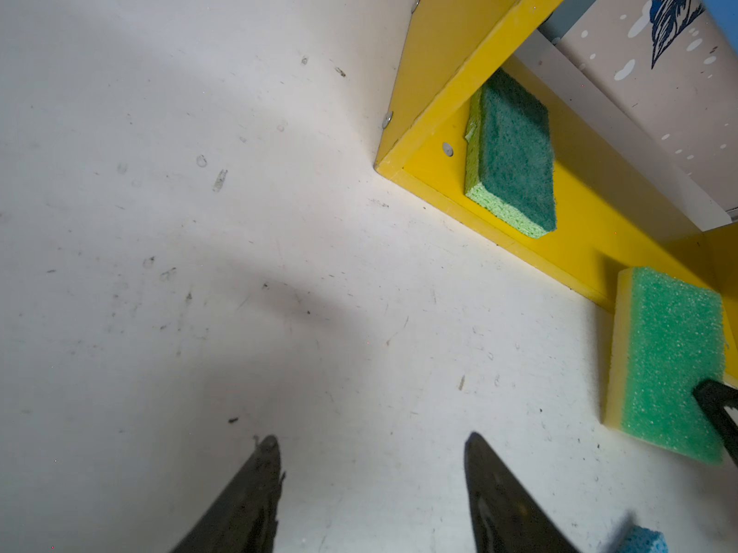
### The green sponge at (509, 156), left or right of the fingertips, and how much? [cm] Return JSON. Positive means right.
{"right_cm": 9.3}

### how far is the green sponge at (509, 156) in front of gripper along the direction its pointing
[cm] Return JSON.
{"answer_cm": 15.5}

